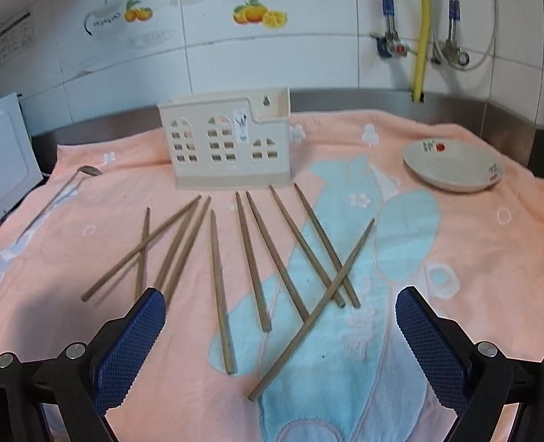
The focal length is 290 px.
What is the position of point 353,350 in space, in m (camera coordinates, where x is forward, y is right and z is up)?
(0.215, 0.066, -0.107)

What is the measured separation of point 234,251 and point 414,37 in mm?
513

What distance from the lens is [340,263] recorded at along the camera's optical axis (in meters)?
0.293

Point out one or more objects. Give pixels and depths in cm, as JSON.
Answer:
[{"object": "cream holder", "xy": [228, 146], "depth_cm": 40.4}]

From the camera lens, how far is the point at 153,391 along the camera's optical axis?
191 mm

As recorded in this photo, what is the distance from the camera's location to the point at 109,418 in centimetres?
16.5

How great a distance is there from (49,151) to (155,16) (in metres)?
0.439

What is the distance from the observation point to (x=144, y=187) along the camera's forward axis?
0.473 metres

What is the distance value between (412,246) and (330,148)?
0.966 feet

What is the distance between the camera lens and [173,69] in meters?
0.493

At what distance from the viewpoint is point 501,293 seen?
214 mm

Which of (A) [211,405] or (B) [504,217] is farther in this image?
(B) [504,217]

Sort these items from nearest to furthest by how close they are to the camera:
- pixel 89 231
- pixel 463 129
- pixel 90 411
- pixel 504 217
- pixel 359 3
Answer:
pixel 90 411
pixel 504 217
pixel 89 231
pixel 359 3
pixel 463 129

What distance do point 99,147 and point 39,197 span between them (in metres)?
0.183

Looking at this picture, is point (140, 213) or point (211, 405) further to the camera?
point (140, 213)

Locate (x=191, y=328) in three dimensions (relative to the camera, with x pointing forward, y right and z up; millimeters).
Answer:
(244, -73, -98)

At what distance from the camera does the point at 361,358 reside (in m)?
0.207

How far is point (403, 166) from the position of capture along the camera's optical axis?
465 millimetres
